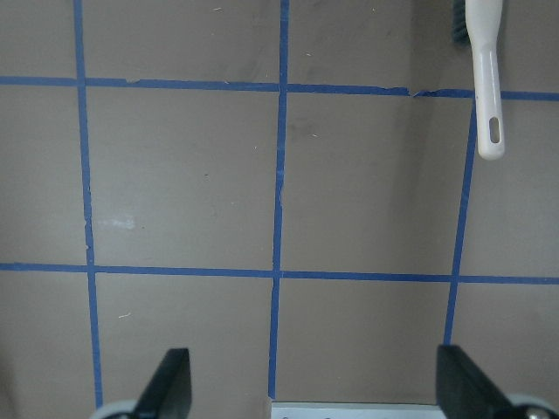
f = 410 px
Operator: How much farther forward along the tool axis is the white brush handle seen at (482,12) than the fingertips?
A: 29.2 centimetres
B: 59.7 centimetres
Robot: A
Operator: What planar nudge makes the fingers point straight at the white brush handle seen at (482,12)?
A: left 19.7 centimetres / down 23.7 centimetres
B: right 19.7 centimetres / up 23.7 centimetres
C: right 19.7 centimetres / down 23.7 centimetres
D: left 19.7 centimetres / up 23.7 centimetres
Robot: B
